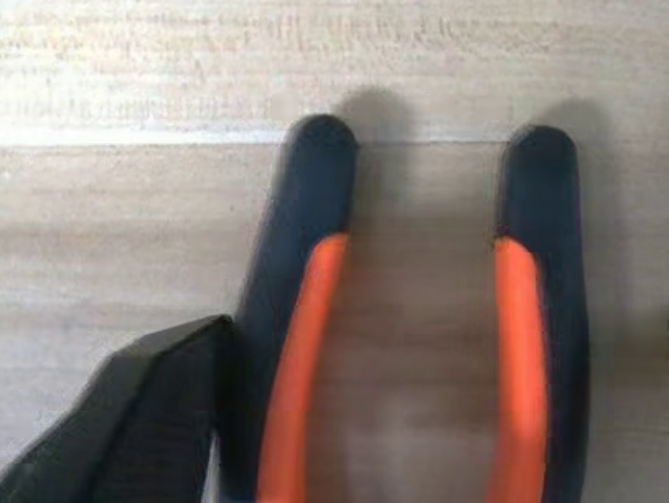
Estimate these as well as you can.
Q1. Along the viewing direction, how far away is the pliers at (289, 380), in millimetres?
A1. 91

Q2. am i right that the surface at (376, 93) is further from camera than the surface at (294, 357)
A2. yes

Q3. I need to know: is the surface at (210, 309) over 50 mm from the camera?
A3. yes

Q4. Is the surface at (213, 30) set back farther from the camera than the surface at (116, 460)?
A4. yes

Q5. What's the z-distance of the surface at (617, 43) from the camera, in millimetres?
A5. 111

